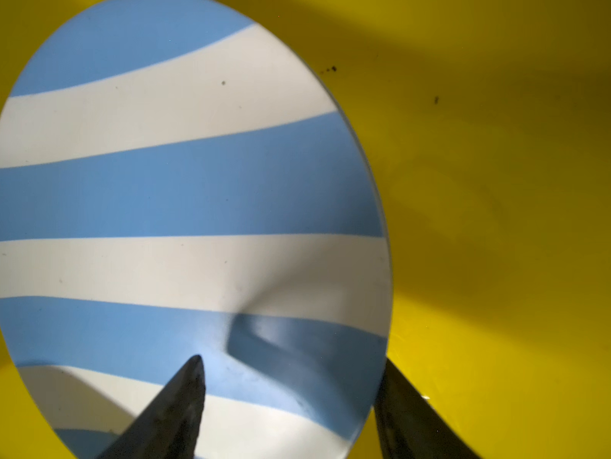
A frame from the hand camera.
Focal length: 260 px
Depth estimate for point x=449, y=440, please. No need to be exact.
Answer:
62mm.
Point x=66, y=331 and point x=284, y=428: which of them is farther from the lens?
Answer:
Point x=66, y=331.
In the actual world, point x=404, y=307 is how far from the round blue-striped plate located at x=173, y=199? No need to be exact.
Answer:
111mm.
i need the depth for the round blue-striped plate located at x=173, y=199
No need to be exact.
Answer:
97mm.
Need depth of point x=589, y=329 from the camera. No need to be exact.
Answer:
110mm.
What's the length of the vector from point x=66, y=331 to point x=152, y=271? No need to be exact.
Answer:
65mm.
